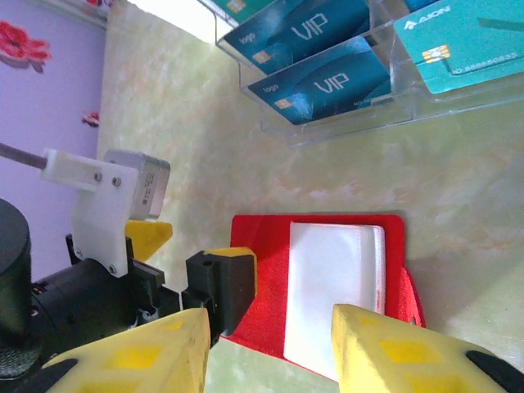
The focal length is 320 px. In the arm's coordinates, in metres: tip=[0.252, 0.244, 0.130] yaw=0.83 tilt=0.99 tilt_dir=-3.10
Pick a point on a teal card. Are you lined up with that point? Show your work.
Teal card: at (463, 42)
Spot straight below the gripper: (429, 290)
Offset right in the image: about 0.040 m
Offset up in the image: about 0.113 m
Image right, in the arm's axes = (cos(yaw), sin(yaw)) = (cos(0.83), sin(0.83)) = (0.675, 0.738)
Image up, in the arm's axes = (-sin(yaw), cos(yaw)) = (-0.738, 0.675)
Move = offset right * image right + offset up * image up = 0.040 * (0.675, 0.738) + 0.113 * (-0.738, 0.675) = (-0.056, 0.106) m
Target = tip + move = (0.252, 0.244) + (-0.056, 0.106) = (0.196, 0.350) m
Distance to move = sqrt((-0.056)^2 + 0.106^2) = 0.120 m
Lined up (within 0.02 m)? 0.120 >= 0.02, so no
